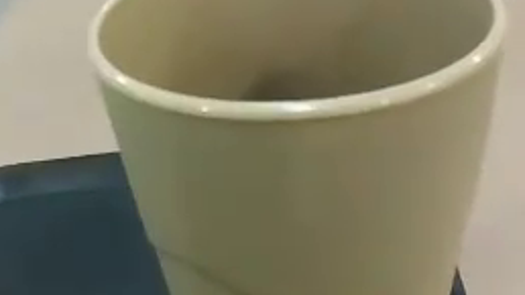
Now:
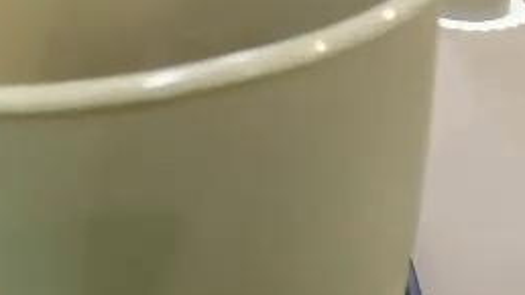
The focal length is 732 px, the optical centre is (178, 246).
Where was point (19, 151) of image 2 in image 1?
[249, 147]
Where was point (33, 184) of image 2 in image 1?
[255, 168]
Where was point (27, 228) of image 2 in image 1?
[241, 197]
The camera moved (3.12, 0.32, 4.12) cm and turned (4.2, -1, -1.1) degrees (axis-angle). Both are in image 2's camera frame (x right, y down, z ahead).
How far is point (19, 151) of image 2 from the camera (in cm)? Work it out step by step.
In image 1: (249, 147)
Lens distortion: small
With the camera's turn undone = (249, 147) rotated by (-4.2, 1, 1.1) degrees = (263, 203)
Parallax in x = 263 − 19 = 244 px
Pixels from centre = 263 − 178 = 85 px
Depth = (focal length × move right − pixels from centre × move ahead) / parallax = (732 × 3.12 − 85 × 4.12) / 244 = (2283.84 − 350.2) / 244 = 1933.64 / 244 = 7.9 cm
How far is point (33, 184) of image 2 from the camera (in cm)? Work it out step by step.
In image 1: (255, 168)
Lens distortion: small
With the camera's turn undone = (255, 168) rotated by (-4.2, 1, 1.1) degrees = (268, 223)
Parallax in x = 268 − 33 = 235 px
Pixels from centre = 268 − 178 = 90 px
Depth = (focal length × move right − pixels from centre × move ahead) / parallax = (732 × 3.12 − 90 × 4.12) / 235 = (2283.84 − 370.8) / 235 = 1913.04 / 235 = 8.1 cm
